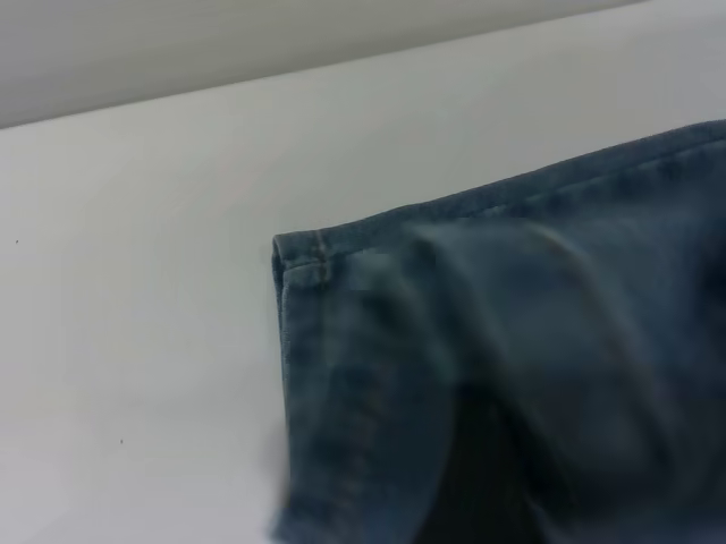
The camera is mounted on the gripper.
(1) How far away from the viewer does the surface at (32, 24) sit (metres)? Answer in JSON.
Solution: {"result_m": 0.324}
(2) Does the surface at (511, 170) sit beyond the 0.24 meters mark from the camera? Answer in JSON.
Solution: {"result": true}
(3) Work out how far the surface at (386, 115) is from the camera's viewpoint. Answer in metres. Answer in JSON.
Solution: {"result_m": 0.316}
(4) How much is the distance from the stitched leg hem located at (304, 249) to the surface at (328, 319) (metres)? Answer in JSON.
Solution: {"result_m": 0.031}
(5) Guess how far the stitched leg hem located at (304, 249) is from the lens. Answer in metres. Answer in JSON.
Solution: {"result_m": 0.288}
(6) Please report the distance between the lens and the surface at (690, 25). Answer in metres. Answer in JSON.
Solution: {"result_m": 0.333}
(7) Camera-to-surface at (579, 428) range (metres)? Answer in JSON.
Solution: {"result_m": 0.264}
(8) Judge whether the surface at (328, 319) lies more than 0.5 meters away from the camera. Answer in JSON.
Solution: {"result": false}
